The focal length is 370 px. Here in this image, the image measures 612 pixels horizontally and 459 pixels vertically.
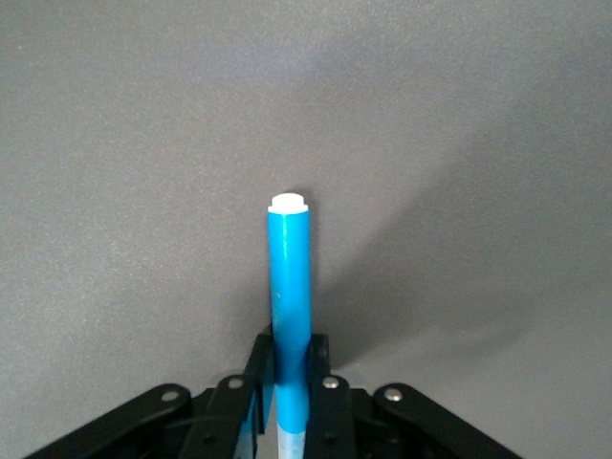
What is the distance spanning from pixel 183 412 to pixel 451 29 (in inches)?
6.24

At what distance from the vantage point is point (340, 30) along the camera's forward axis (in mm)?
134

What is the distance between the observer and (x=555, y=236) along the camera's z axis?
0.150 metres

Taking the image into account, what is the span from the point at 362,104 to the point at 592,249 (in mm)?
112

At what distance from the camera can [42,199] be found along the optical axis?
0.142m

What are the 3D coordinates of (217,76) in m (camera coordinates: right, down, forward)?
(-0.034, -0.057, 0.136)

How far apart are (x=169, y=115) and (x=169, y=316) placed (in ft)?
0.263

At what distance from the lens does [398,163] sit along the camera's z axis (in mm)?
143

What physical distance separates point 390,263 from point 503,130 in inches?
2.65

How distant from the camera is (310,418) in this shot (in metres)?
0.095

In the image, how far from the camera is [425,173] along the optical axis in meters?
0.144

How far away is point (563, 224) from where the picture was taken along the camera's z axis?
149 mm

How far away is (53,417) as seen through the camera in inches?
6.25

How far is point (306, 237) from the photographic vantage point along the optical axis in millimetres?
136

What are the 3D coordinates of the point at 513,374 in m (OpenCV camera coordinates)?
(0.090, 0.063, 0.161)

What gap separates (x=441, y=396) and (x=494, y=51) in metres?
0.143

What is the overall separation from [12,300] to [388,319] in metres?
0.154

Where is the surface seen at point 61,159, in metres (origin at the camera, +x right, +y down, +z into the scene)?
(-0.094, -0.027, 0.139)
